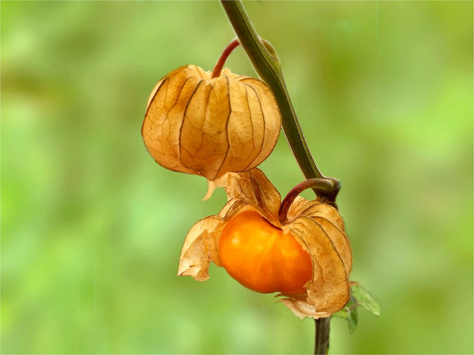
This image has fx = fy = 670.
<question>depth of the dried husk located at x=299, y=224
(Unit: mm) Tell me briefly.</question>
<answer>127 mm from the camera.</answer>
